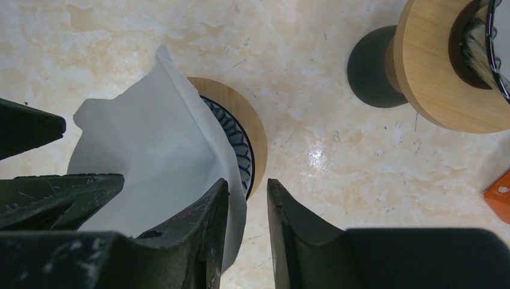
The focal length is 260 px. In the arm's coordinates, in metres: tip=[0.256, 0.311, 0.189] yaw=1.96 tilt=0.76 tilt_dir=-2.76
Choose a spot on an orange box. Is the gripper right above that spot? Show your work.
Orange box: pixel (496, 195)
Going straight down, the gripper lands at: (248, 174)
Offset right in the picture ≈ 0.306 m
Offset up in the picture ≈ -0.057 m
Picture right, in the arm's axes = (cos(yaw), sin(yaw)) = (cos(1.96), sin(1.96)) = (-0.379, 0.925)
Picture up, in the arm's axes = (-sin(yaw), cos(yaw)) = (-0.925, -0.379)
Move = offset right × picture right + offset up × picture up = 0.306 × (-0.379, 0.925) + (-0.057) × (-0.925, -0.379) = (-0.063, 0.305) m
Goal = tip + move = (0.256, 0.311) + (-0.063, 0.305) = (0.193, 0.616) m
Distance to move = √((-0.063)² + 0.305²) = 0.311 m
Lined up (within 0.02 m)? 0.311 ≥ 0.02, so no
